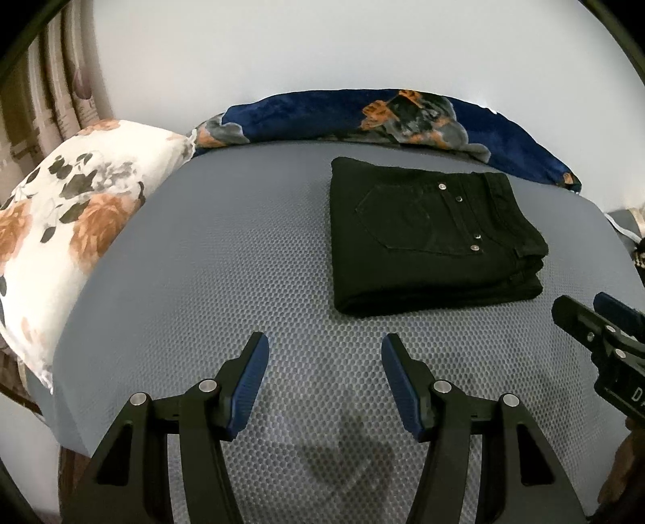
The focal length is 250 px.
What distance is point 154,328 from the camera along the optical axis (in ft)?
0.74

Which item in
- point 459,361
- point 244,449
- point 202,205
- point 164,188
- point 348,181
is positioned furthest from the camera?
point 164,188

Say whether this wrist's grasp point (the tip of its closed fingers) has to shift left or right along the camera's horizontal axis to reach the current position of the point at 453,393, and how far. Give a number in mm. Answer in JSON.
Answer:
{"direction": "right", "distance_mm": 45}

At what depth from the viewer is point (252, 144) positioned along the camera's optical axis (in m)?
0.50

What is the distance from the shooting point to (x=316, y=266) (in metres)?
0.27

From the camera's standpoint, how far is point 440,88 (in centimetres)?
40.3

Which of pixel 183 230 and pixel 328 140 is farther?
pixel 328 140

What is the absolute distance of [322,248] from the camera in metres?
0.28

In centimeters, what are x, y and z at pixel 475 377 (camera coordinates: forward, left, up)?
(18.1, -13.8, -9.5)

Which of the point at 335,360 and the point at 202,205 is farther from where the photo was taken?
the point at 202,205

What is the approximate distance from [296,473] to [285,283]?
18.1cm

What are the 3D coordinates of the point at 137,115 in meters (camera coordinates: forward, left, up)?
(0.508, 0.597, 0.506)

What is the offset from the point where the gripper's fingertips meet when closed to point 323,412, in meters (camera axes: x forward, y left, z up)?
(0.046, -0.001, -0.076)

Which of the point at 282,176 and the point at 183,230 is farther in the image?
the point at 282,176

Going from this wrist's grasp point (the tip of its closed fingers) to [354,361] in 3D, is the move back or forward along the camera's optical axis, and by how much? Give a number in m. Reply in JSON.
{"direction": "forward", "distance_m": 0.071}

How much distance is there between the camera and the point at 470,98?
0.40 metres

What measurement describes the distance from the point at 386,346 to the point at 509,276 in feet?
0.61

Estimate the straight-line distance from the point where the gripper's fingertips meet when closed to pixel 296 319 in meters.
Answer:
0.10

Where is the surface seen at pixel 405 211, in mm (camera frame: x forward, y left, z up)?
(267, -94, 70)

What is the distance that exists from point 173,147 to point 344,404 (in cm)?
59.6

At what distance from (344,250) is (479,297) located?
0.480 feet

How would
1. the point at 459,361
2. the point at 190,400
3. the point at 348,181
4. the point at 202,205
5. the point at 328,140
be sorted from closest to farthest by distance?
the point at 190,400, the point at 459,361, the point at 348,181, the point at 202,205, the point at 328,140

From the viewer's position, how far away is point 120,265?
0.29 m

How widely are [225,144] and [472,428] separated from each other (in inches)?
24.43

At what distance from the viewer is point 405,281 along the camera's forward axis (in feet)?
0.67

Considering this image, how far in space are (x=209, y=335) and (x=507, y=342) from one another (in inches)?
11.87

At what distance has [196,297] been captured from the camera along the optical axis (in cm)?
24.8
